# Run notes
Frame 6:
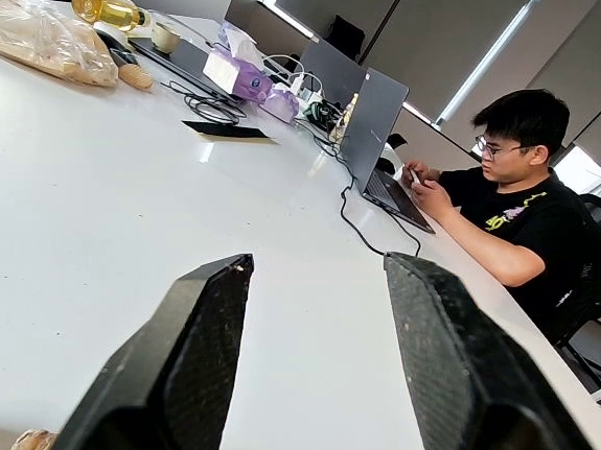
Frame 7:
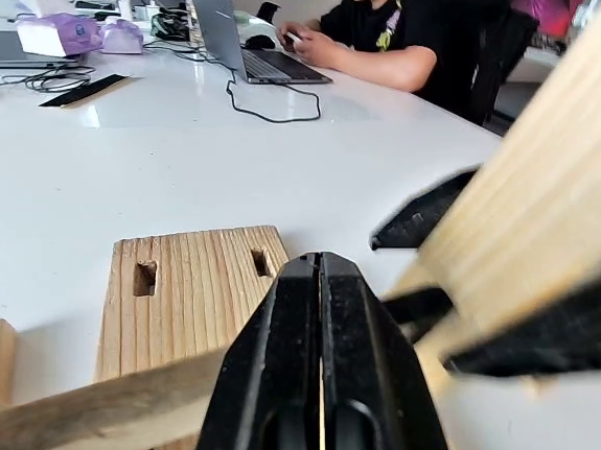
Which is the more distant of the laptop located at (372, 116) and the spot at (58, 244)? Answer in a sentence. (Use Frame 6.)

For the laptop located at (372, 116) versus the spot at (58, 244), the deeper object is the laptop located at (372, 116).

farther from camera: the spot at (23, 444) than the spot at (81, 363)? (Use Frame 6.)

Nope.

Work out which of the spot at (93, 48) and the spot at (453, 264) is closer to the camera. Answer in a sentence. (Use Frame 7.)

The nearer to the camera, of the spot at (93, 48) and the spot at (453, 264), is the spot at (453, 264).

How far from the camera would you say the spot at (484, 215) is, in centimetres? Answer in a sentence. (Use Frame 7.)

The spot at (484, 215) sits 10.1 centimetres from the camera.

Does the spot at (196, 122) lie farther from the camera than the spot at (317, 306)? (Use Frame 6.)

Yep.

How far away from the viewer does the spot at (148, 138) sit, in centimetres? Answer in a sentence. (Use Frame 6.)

The spot at (148, 138) sits 41.3 centimetres from the camera.

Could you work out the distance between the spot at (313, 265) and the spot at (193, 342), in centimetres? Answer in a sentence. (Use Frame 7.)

The 3D distance between the spot at (313, 265) and the spot at (193, 342) comes to 13.5 centimetres.

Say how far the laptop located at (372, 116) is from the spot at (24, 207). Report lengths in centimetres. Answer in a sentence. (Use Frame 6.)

Measured point to point, the laptop located at (372, 116) and the spot at (24, 207) are 68.7 centimetres apart.

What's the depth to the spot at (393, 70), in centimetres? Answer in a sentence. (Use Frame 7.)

The camera is separated from the spot at (393, 70) by 84.3 centimetres.

